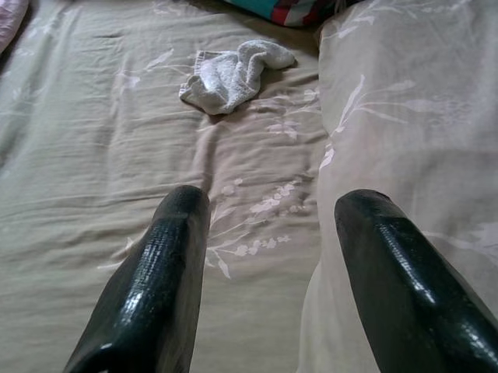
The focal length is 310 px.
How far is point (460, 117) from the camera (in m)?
0.310
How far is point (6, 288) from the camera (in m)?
0.363
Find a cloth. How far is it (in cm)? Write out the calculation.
Pixel: (233, 74)
Endpoints: (190, 103), (268, 40)
Apparent span = sqrt((268 - 190)^2 + (103 - 40)^2) = 100 px
True span ≈ 18.4 cm
Depth = focal length * true span / apparent span = 310 * 18.4 / 100 = 57.0 cm
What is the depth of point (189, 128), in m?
0.505
